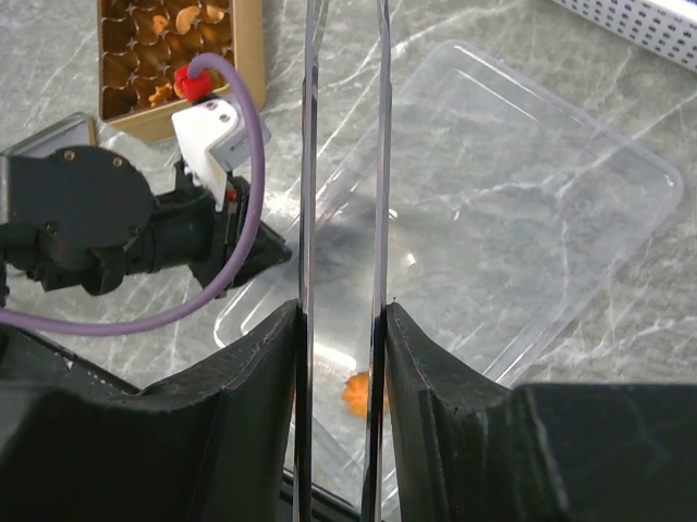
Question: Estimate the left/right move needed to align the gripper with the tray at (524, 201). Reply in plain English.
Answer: Measured left/right from the fingertips, the tray at (524, 201) sits 151 millimeters to the right.

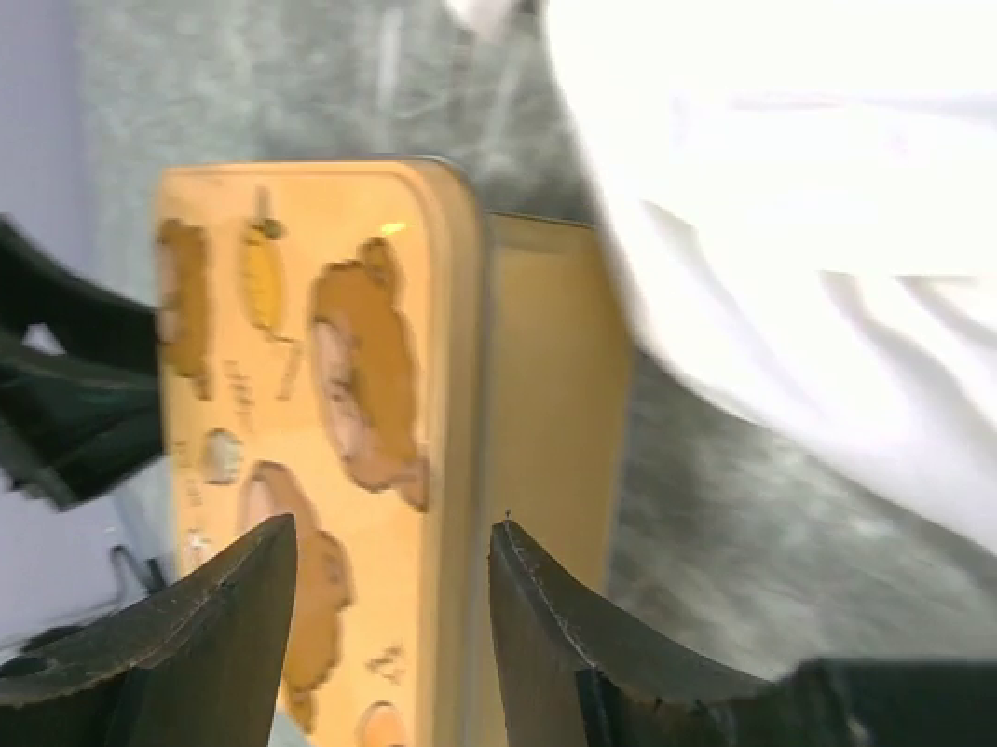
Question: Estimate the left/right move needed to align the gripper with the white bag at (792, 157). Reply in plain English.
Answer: Measured left/right from the fingertips, the white bag at (792, 157) sits 63 millimeters to the right.

